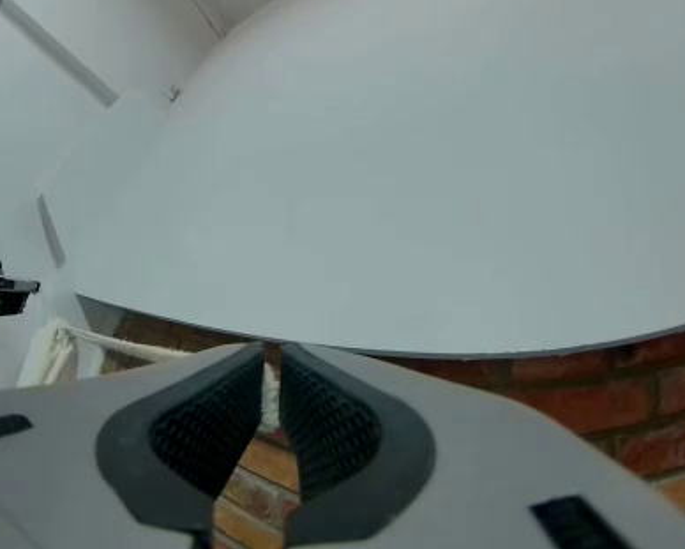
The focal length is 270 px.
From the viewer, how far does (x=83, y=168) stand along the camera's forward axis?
20.97 inches

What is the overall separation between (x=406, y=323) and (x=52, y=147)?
3.772 feet

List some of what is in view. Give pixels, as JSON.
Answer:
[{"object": "bag", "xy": [52, 350]}]

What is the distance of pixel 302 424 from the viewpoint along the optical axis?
10.0 centimetres

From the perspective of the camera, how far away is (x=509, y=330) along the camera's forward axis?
0.18m

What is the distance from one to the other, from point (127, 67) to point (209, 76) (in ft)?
1.29

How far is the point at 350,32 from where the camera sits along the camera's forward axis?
1.417 ft

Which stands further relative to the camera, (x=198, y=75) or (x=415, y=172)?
(x=198, y=75)

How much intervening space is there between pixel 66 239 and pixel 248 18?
1577 mm

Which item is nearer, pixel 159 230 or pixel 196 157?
pixel 159 230

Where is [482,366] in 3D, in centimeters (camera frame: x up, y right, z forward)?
(-10.4, 15.7, 29.7)

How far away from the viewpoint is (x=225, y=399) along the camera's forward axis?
81 millimetres

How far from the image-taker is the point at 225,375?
82 millimetres

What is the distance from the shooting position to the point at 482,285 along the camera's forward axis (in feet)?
0.65

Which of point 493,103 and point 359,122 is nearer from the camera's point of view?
point 493,103

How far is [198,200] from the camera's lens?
408mm

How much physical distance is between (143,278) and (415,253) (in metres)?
0.44

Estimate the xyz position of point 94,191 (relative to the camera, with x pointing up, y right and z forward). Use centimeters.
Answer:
(22.8, -76.1, 57.2)
